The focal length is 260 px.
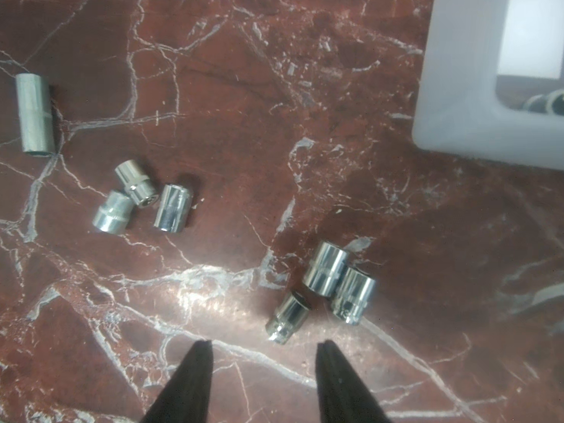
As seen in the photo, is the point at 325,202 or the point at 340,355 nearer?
the point at 340,355

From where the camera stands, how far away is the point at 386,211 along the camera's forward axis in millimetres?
154

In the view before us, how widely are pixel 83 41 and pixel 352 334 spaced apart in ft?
0.816

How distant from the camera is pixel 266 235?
159 mm

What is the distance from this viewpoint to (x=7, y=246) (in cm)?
16.9

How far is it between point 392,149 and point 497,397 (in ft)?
0.454

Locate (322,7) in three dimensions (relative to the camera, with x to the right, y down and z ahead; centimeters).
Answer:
(2.4, -11.4, 15.5)

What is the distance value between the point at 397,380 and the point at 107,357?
0.183 meters

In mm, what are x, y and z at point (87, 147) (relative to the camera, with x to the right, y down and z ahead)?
(-132, -40, 165)

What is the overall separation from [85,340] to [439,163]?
24.6 cm

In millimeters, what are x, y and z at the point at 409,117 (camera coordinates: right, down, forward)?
(72, -50, 153)

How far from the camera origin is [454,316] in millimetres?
153

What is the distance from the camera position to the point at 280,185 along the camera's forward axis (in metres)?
0.158

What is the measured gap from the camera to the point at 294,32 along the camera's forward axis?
15.6 cm

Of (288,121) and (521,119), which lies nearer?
(521,119)

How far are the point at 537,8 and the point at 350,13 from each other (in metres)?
0.096

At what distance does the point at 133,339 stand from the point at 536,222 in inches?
9.66

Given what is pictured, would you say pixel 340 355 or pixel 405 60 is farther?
pixel 405 60

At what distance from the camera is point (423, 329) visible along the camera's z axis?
0.505 feet

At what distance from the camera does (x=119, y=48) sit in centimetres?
16.3

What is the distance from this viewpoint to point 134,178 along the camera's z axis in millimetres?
148
